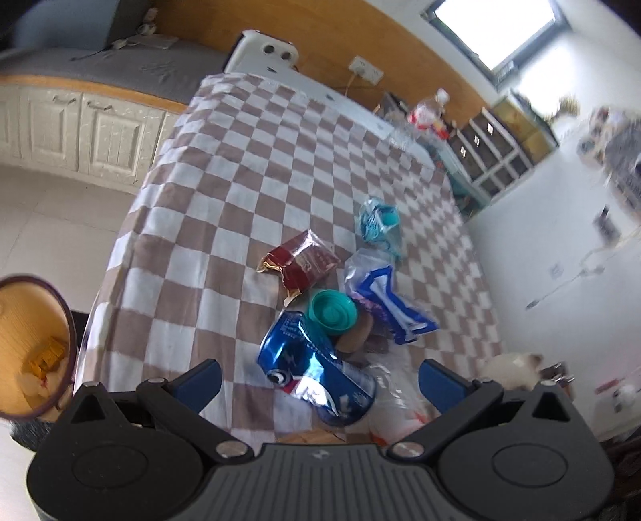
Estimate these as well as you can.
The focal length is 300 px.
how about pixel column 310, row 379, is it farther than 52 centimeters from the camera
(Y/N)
N
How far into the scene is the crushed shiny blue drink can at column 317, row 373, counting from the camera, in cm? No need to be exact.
21 centimeters
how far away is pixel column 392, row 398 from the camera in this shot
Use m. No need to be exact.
0.29 meters
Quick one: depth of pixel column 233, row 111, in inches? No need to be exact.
16 inches
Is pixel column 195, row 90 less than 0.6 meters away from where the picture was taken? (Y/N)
N
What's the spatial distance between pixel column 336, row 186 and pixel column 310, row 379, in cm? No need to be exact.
34 centimeters
